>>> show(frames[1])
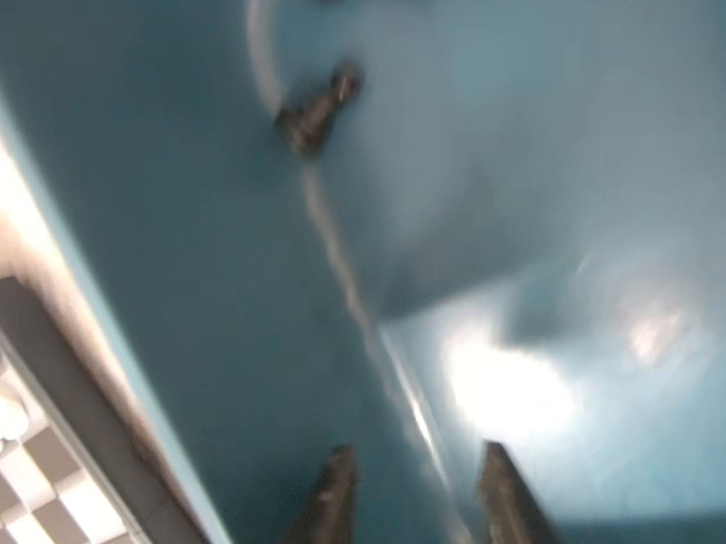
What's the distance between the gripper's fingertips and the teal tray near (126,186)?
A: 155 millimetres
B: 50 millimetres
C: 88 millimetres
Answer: C
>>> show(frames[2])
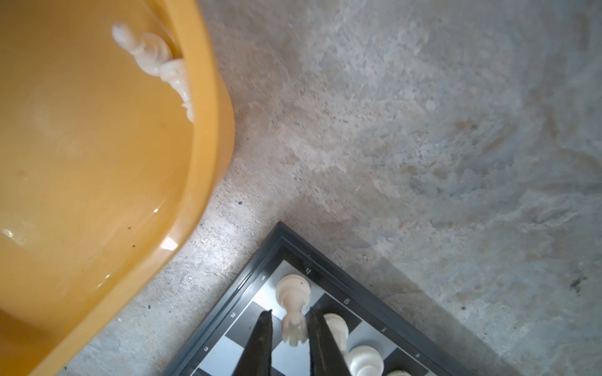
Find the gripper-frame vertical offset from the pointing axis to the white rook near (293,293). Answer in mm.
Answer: up: 5 millimetres
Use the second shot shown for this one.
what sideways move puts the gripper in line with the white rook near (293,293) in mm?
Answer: right: 3 millimetres
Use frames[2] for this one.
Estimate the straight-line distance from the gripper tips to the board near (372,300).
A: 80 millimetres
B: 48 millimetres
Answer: B
